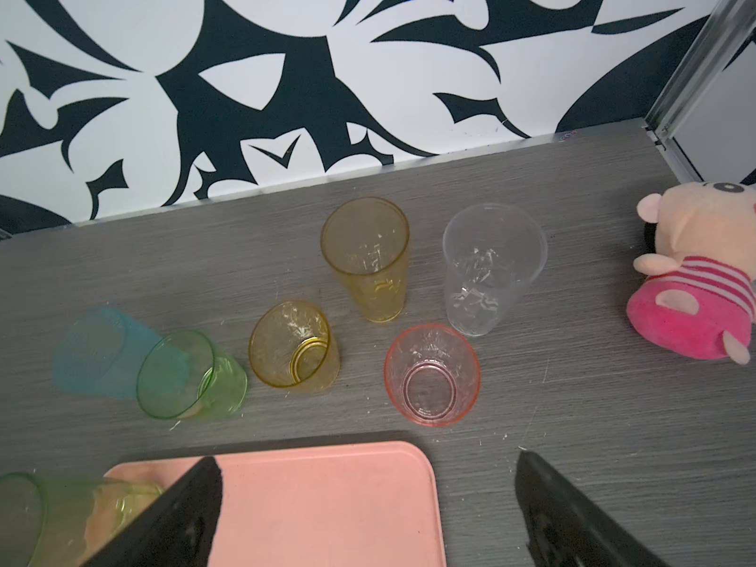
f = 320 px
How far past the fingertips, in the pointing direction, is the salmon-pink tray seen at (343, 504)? Approx. 13.3 cm.
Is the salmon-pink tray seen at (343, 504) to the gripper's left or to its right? The answer is left.
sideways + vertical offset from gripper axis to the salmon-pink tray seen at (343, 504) It's 2.4 cm to the left and 24.5 cm down in the gripper's frame.
